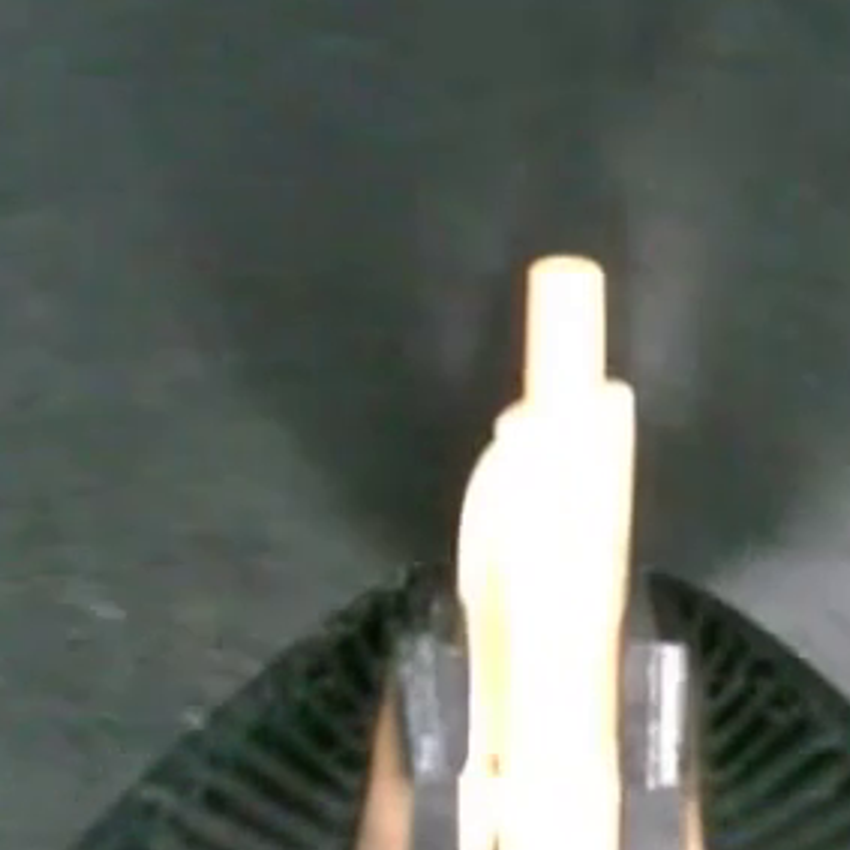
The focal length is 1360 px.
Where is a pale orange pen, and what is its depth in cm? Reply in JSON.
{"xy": [554, 569], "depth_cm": 12.6}
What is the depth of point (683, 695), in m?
0.121
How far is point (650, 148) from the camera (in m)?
0.131
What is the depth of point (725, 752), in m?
0.108
